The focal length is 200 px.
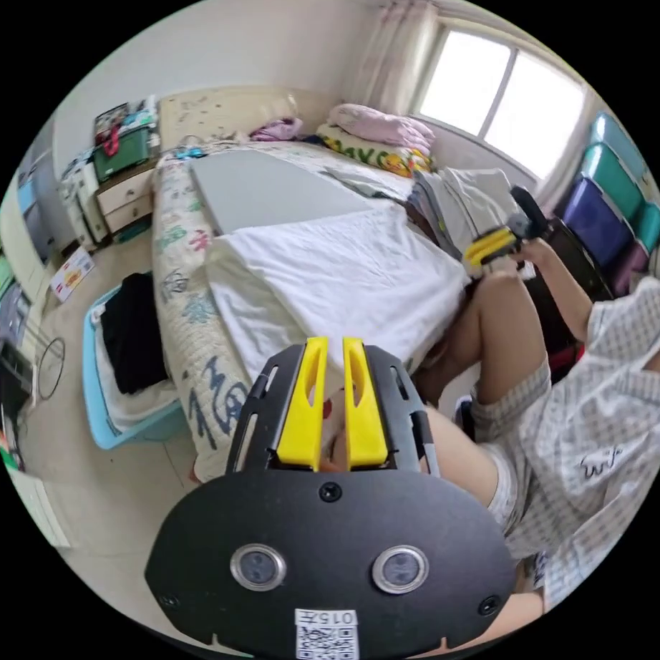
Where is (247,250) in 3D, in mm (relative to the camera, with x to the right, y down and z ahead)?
(-157, -151, 346)

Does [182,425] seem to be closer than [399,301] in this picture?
No

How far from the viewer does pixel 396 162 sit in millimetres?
1179

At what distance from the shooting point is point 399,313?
336 millimetres

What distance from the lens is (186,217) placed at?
0.48 m

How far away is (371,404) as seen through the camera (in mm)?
78

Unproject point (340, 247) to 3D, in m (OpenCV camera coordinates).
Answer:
(0.021, -0.168, 0.389)

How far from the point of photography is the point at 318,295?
32.7cm

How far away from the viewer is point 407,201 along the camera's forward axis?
0.69 m

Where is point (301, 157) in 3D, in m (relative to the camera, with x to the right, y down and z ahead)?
(-0.204, -1.198, 1.083)

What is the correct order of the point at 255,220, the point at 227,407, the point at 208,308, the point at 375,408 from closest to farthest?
the point at 375,408, the point at 227,407, the point at 208,308, the point at 255,220

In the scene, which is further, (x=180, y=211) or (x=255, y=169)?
(x=255, y=169)

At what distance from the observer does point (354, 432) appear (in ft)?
0.22

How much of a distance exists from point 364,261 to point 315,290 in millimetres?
127

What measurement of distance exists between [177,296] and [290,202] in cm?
43.8

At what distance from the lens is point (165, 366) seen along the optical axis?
17.88 inches

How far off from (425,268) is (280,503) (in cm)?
49.7

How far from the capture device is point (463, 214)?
1.672 ft

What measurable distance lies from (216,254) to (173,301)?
0.13 meters

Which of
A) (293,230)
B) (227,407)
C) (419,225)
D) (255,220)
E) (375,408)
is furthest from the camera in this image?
(419,225)

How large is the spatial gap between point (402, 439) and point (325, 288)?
29.6 cm

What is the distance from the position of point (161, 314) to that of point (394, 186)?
111.1cm

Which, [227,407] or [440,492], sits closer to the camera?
[440,492]
